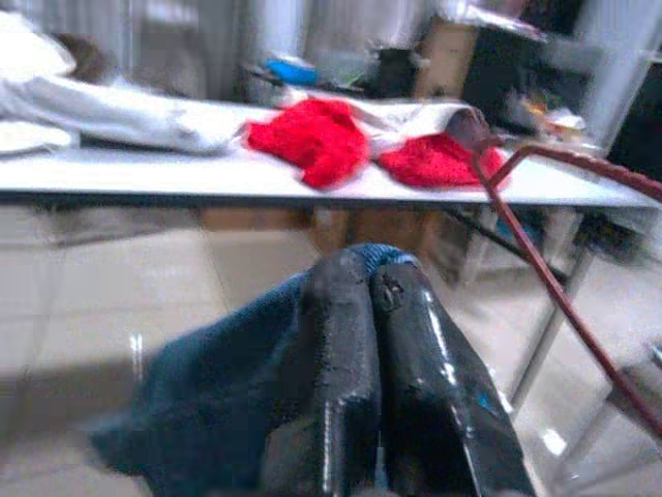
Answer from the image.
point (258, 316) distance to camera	11.4 centimeters
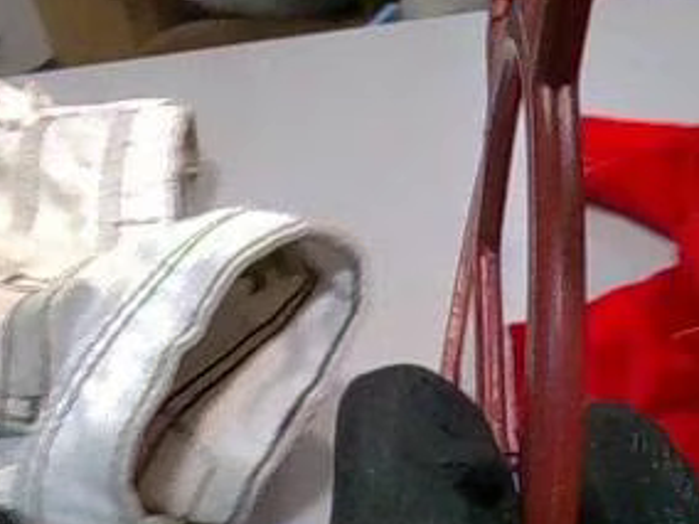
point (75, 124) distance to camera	50.0 centimeters
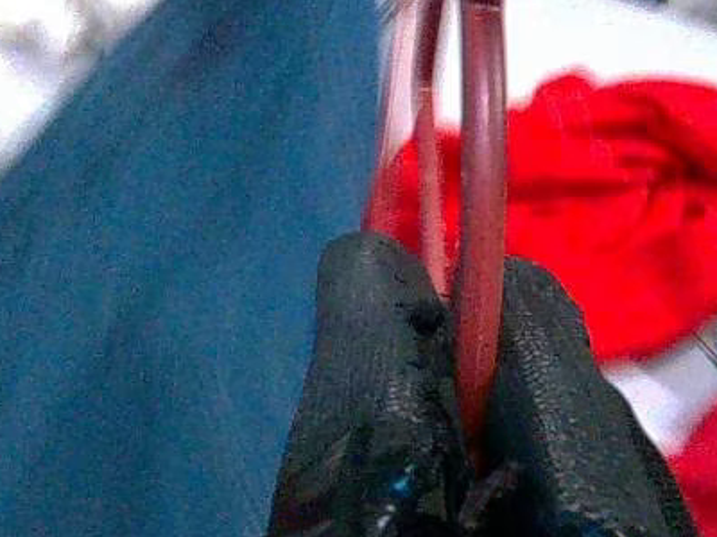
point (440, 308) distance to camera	7.3 centimeters
